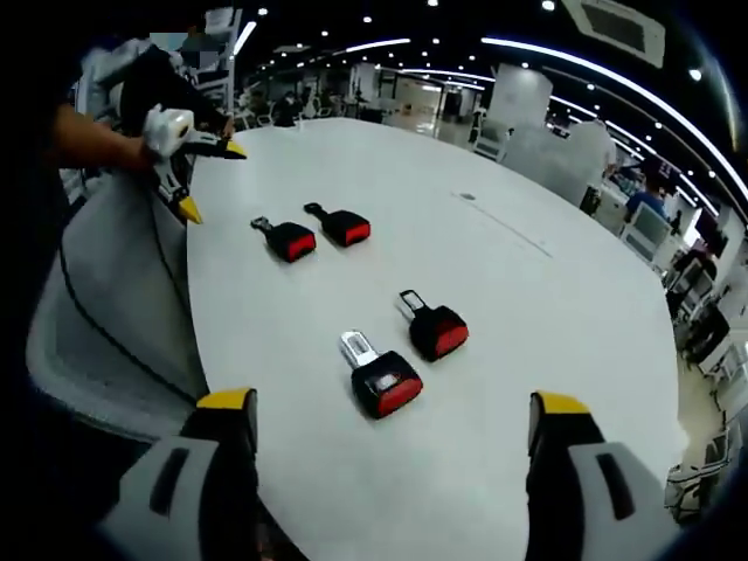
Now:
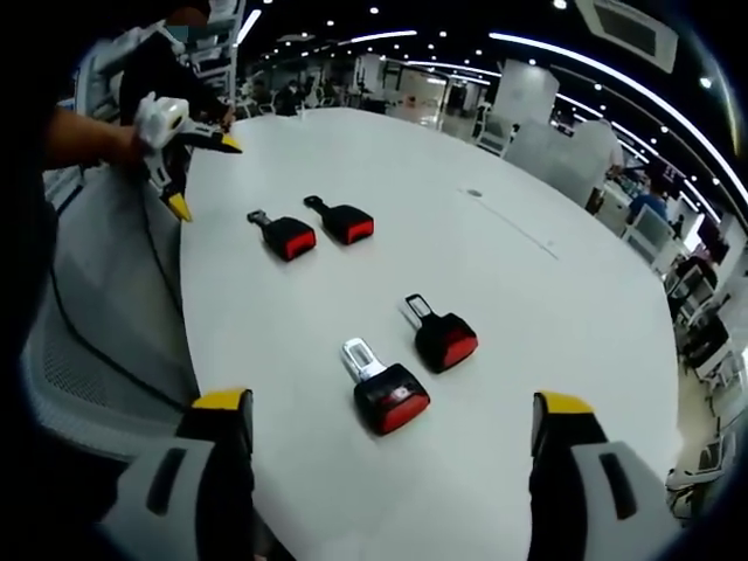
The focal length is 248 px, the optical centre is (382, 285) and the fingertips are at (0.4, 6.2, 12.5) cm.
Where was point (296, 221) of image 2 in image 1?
[297, 226]
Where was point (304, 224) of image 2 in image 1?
[304, 229]
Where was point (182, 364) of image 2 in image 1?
[191, 358]
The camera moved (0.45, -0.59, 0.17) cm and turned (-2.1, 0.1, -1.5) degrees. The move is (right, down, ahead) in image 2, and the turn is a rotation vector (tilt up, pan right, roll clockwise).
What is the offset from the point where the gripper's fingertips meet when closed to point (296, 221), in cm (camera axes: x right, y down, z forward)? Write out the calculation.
In image 1: (297, 226)
Lens distortion: small
Without the rotation = (297, 226) rotated by (2.1, -0.1, 1.5) degrees = (297, 214)
Disparity in y = 214 − 221 = -7 px, too small to triangulate
Depth ≈ 31.1 cm
Right of the camera ≈ -11.6 cm
Down from the camera ≈ -8.6 cm
Offset = (right, down, depth) − fingertips = (-11.6, -8.6, 31.1) − (0.4, 6.2, 12.5) = (-12.0, -14.8, 18.6) cm
Between the fingers? no
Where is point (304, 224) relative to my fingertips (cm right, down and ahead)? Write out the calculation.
In image 1: (304, 229)
Lens distortion: small
Without the rotation = (304, 229) rotated by (2.1, -0.1, 1.5) degrees = (304, 217)
Disparity in y = 217 − 224 = -7 px, too small to triangulate
Depth ≈ 30.8 cm
Right of the camera ≈ -10.3 cm
Down from the camera ≈ -8.0 cm
Offset = (right, down, depth) − fingertips = (-10.3, -8.0, 30.8) − (0.4, 6.2, 12.5) = (-10.7, -14.2, 18.3) cm
Between the fingers? no
